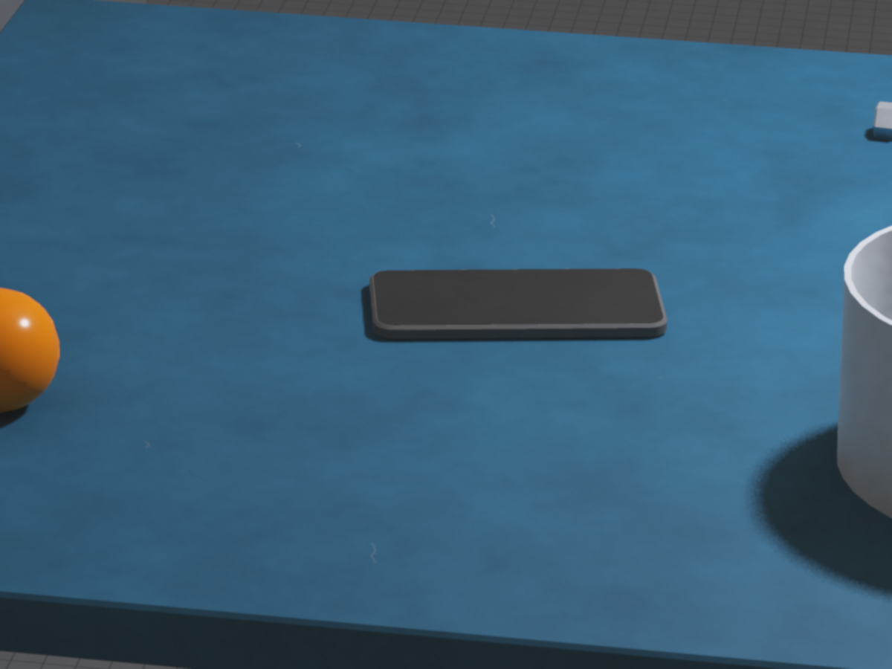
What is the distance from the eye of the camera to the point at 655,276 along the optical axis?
6.215 ft

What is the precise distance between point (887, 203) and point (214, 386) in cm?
43.1

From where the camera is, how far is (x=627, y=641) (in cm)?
156.3

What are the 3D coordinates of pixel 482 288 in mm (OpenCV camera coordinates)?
(19, -23, 1873)

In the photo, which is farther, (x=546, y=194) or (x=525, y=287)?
(x=546, y=194)

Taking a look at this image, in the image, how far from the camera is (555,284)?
74.01 inches

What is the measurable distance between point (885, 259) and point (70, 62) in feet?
2.08

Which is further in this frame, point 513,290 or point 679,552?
point 513,290

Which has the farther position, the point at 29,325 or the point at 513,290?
the point at 513,290

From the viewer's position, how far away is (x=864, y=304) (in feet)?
5.42

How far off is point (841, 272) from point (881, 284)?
0.18 m

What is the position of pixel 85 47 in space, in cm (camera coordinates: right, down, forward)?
(-21.7, -17.3, 220.5)

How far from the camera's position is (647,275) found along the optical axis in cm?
189.2

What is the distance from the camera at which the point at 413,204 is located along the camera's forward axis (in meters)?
1.99

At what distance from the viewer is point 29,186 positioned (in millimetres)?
2007

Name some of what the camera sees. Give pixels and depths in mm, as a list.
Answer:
- phone (516, 304): 1856 mm

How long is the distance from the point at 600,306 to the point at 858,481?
218 mm

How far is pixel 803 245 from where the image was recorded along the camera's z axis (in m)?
1.95
